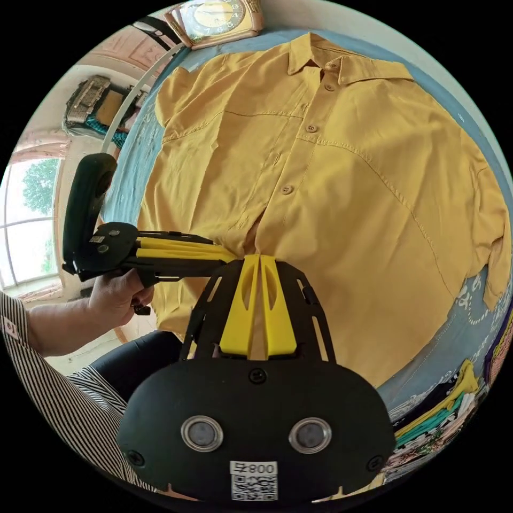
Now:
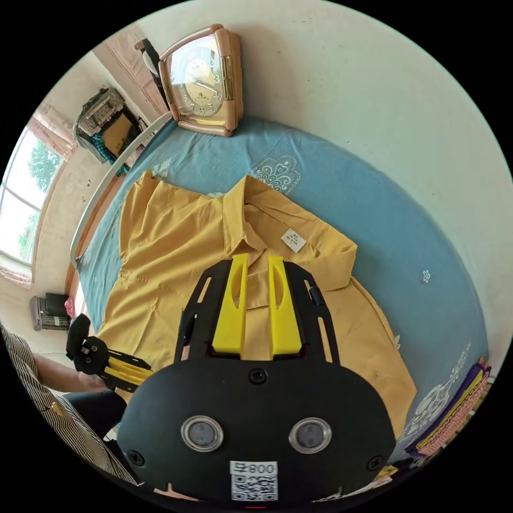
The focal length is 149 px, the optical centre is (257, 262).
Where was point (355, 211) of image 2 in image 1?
out of view
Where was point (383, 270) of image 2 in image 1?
out of view
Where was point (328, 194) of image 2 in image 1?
out of view
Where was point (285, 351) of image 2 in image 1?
on the gripper
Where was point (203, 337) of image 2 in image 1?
on the gripper
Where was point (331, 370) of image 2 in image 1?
on the gripper
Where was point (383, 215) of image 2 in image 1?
out of view
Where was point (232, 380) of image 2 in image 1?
on the gripper
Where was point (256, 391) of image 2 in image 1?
on the gripper
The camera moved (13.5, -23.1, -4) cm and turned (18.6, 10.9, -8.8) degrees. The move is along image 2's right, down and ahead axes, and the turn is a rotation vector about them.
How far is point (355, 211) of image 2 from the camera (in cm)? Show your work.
In image 1: out of view, so can't triangulate
Depth by eye ≈ 22.8 cm
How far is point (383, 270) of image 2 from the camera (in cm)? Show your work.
In image 1: out of view, so can't triangulate
Depth by eye ≈ 20.0 cm
